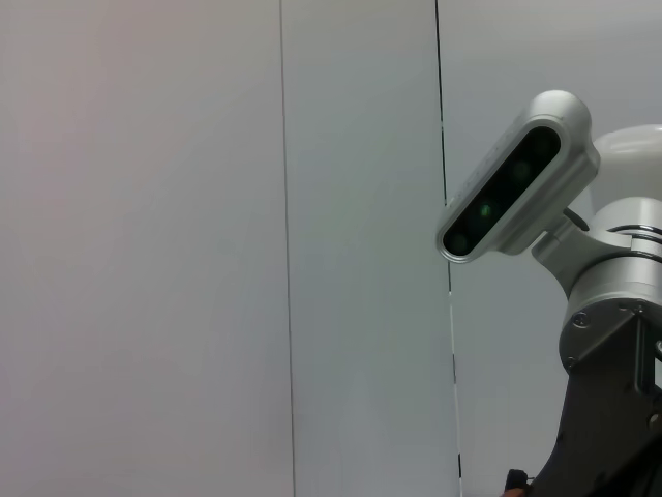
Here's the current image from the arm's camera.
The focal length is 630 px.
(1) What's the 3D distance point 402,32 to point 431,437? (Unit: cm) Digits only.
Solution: 56.3
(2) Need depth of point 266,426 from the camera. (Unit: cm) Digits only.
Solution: 61.9
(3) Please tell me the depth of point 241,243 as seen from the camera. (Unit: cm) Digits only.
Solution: 60.8
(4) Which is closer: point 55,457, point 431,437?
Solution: point 55,457
